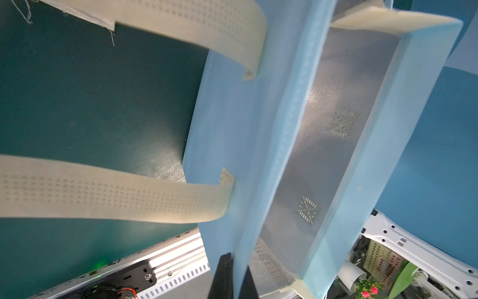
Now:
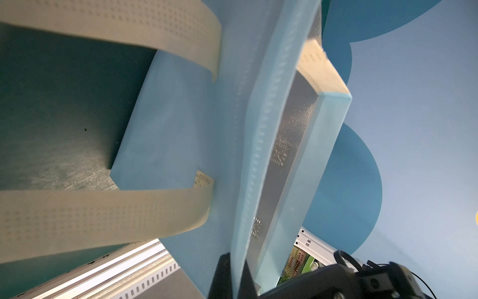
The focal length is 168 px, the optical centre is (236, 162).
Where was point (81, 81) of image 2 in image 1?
[156, 94]
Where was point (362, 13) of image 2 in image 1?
out of view
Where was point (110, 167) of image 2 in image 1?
[181, 161]
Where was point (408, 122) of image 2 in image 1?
out of view
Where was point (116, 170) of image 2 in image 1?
[184, 163]
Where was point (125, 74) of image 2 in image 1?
[184, 80]
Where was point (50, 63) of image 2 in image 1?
[137, 85]
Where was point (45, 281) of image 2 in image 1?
[151, 245]
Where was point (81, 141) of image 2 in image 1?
[161, 142]
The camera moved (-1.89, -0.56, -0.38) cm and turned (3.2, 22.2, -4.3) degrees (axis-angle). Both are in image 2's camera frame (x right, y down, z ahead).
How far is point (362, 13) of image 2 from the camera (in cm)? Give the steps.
Same point in image 1: out of view, so can't triangulate
Depth by eye ≈ 51.6 cm
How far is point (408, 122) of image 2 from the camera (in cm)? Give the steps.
Same point in image 1: out of view, so can't triangulate
Depth by eye ≈ 49.9 cm
